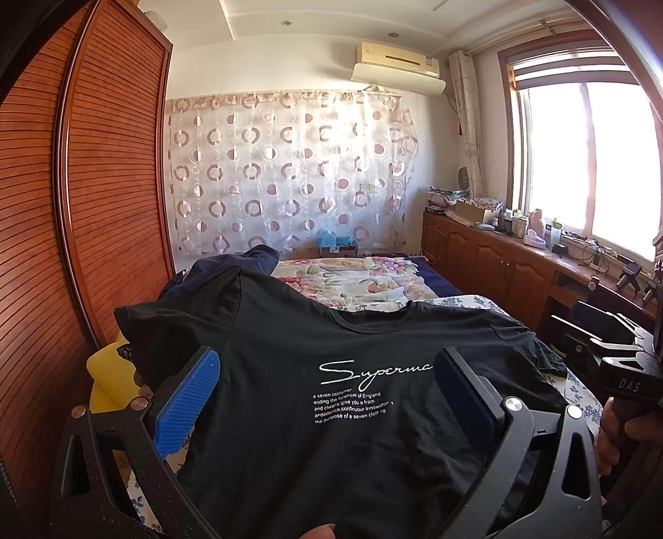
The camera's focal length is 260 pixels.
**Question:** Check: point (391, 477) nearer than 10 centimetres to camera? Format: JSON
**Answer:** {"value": false}

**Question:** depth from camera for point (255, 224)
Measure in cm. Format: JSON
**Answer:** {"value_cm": 194.8}

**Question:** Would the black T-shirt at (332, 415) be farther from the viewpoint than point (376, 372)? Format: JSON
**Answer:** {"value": false}

